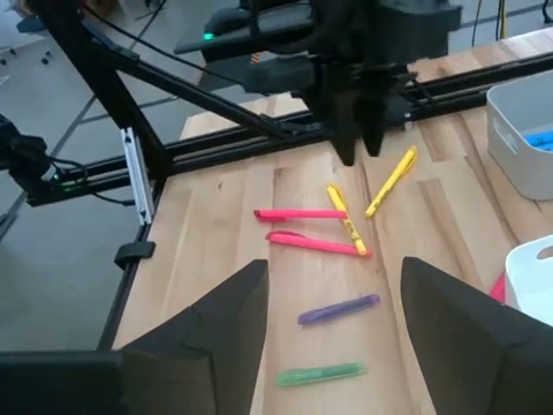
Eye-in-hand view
Turn this picture upside down. Is the yellow marker at (409, 159) then on the right or left of the green marker at (296, 376)?
[A] right
[B] left
Answer: B
If x were measured leftward from the right edge, which of the yellow marker at (409, 159) and the image centre would have the higher x, the object or the centre?
[A] the object
[B] the centre
Answer: B
